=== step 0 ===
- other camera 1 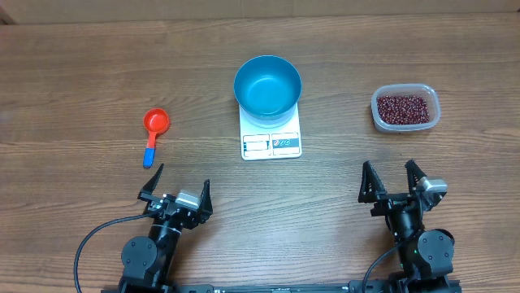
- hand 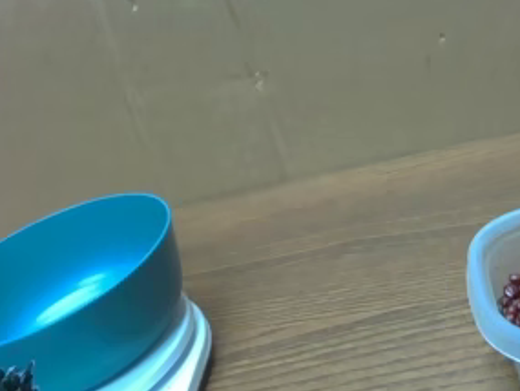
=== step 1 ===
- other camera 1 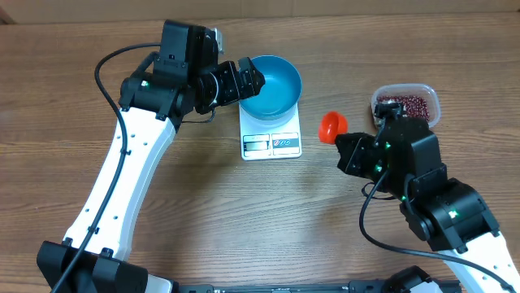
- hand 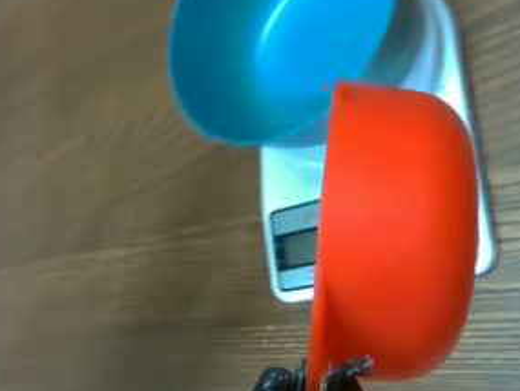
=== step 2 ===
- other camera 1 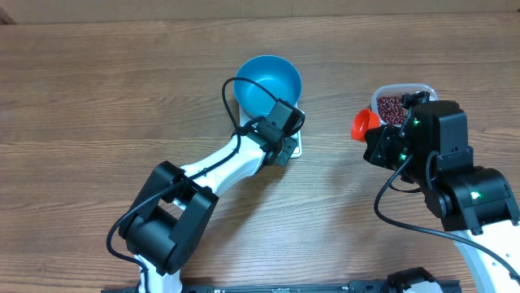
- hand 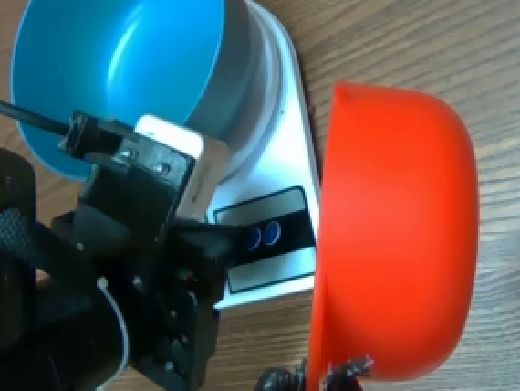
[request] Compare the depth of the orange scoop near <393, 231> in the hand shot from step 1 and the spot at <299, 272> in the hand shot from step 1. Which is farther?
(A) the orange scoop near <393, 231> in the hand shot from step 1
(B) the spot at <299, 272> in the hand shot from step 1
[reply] (B) the spot at <299, 272> in the hand shot from step 1
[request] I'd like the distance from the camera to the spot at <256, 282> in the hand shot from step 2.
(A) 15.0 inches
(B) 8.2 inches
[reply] (A) 15.0 inches
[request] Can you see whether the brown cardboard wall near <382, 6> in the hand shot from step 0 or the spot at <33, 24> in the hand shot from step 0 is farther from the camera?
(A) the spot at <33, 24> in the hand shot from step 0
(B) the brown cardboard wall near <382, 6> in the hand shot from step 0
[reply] (A) the spot at <33, 24> in the hand shot from step 0
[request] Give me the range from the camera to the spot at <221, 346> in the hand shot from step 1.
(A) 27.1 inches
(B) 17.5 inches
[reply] (B) 17.5 inches
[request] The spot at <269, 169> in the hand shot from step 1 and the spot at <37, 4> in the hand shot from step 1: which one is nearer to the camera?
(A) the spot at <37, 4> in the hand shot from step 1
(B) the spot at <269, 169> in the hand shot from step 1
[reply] (B) the spot at <269, 169> in the hand shot from step 1
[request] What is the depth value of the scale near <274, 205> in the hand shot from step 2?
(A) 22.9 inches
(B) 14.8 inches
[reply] (B) 14.8 inches
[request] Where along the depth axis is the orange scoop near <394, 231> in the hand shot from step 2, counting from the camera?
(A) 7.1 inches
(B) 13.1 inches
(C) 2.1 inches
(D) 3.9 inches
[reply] (D) 3.9 inches
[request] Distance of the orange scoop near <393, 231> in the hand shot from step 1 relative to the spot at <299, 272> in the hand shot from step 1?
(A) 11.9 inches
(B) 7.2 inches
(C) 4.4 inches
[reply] (A) 11.9 inches
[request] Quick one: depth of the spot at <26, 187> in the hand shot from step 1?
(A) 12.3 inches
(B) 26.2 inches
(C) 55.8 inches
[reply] (B) 26.2 inches
